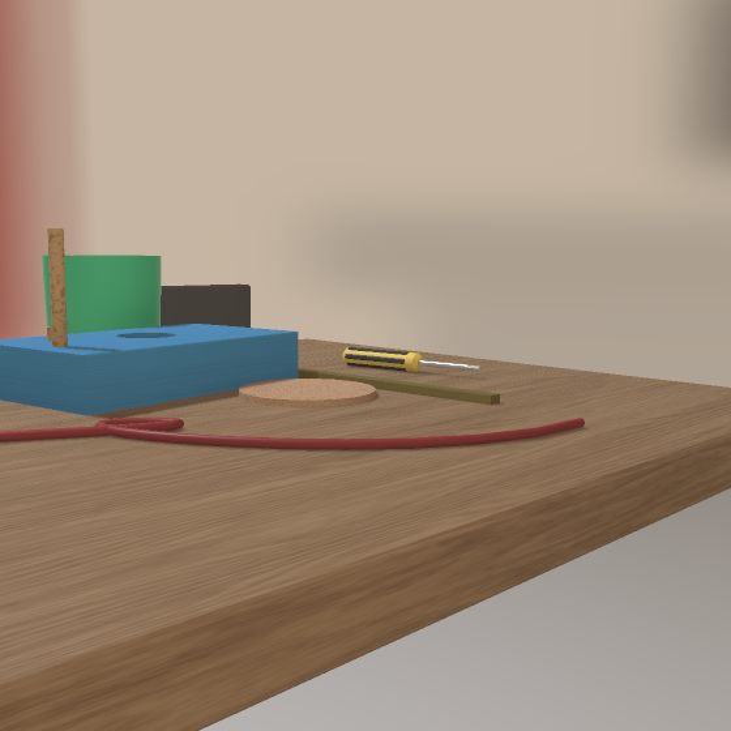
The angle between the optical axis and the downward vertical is 83 deg.
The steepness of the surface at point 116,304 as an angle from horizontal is 88 deg.
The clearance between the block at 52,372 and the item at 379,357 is 71 mm.
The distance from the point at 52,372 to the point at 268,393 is 124 mm.
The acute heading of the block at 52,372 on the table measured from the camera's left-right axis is 55 deg.
